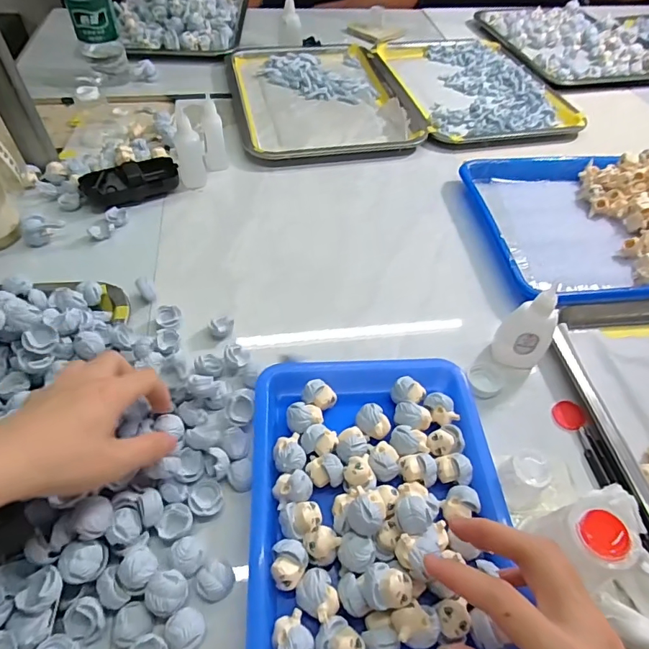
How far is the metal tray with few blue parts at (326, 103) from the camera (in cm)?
72.2
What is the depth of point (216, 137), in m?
0.556
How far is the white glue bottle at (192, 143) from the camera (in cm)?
54.0
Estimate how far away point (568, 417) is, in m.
0.377
